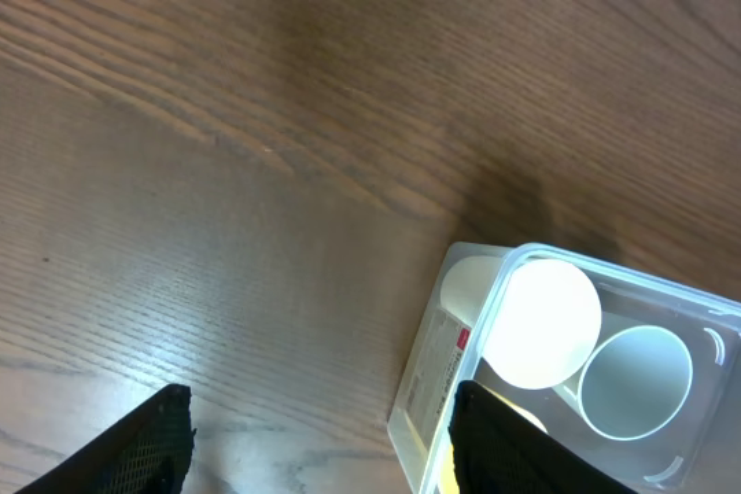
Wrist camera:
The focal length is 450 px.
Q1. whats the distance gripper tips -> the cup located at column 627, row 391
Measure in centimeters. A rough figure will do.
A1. ~31 centimetres

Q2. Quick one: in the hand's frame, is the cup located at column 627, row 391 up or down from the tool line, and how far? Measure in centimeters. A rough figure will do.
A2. 15 centimetres down

